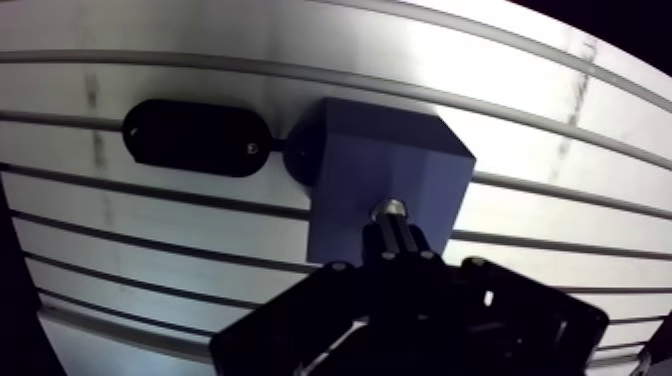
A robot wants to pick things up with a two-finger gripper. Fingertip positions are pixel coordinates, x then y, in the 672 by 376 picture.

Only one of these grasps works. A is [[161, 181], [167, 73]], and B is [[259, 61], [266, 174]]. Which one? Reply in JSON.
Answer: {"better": "A", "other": "slips"}

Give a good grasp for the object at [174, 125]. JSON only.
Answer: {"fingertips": [[164, 66], [177, 190]]}

